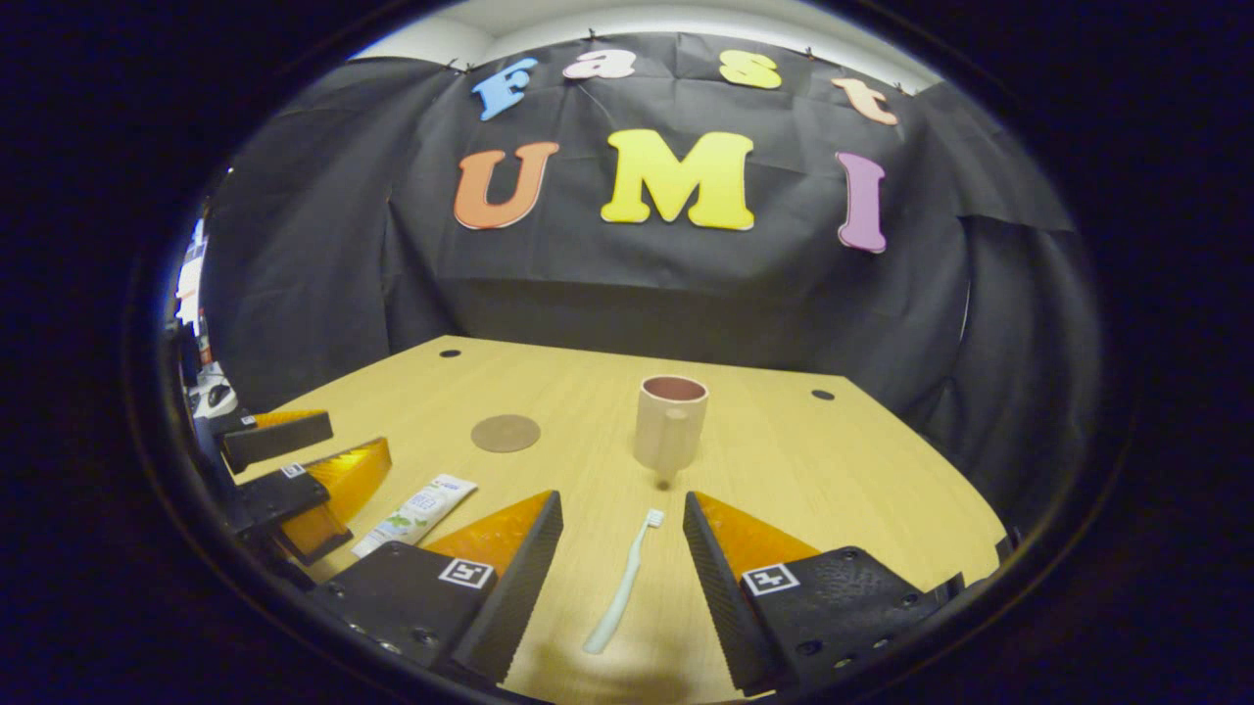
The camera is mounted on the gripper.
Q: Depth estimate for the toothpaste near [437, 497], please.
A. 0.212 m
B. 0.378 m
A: A
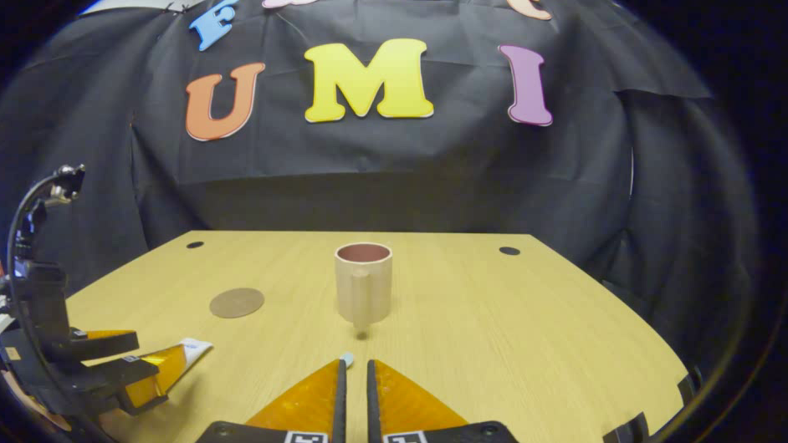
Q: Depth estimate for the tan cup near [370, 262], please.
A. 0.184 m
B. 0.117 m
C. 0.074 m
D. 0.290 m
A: D
